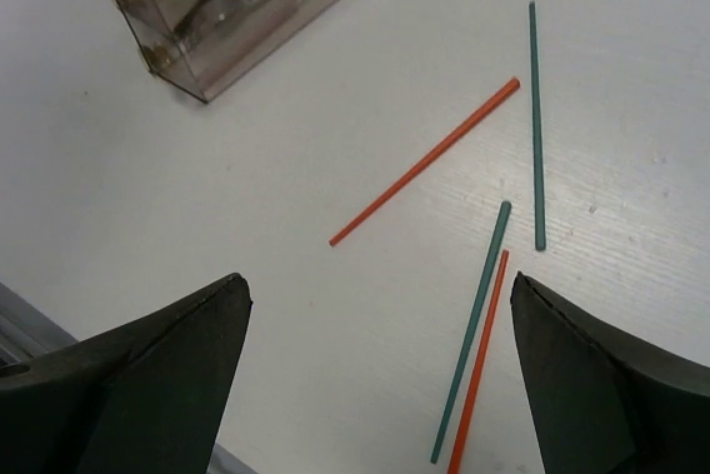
What's the forward offset of the long green stick at (536, 113) from the fingertips along the tool axis in cm? Digits only. Answer: 21.0
what sideways move puts the gripper in line with the long green stick at (536, 113) in cm? Digits only. Positive means left. Answer: -10.4
